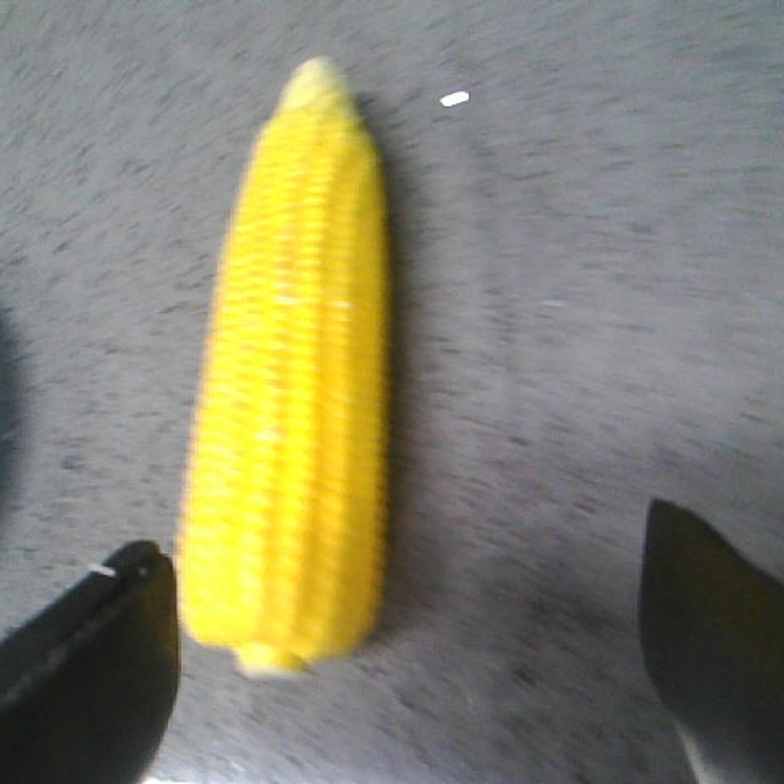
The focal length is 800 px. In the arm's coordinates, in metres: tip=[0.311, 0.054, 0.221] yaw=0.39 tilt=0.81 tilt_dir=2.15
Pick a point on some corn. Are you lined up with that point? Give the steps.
Corn: at (291, 376)
Going straight down, the gripper lands at: (501, 661)
Offset right in the picture ≈ -0.041 m
Offset up in the picture ≈ 0.063 m
Picture right, in the arm's axes = (cos(yaw), sin(yaw)) = (cos(0.39), sin(0.39)) = (0.925, 0.380)
Picture up, in the arm's axes = (-sin(yaw), cos(yaw)) = (-0.380, 0.925)
Move = offset right · picture right + offset up · picture up = -0.041 · (0.925, 0.380) + 0.063 · (-0.380, 0.925) = (-0.062, 0.043) m
New position = tip + move = (0.311, 0.054) + (-0.062, 0.043) = (0.249, 0.097) m
Distance to move = √((-0.062)² + 0.043²) = 0.075 m
Lined up (within 0.02 m)? 0.075 ≥ 0.02, so no
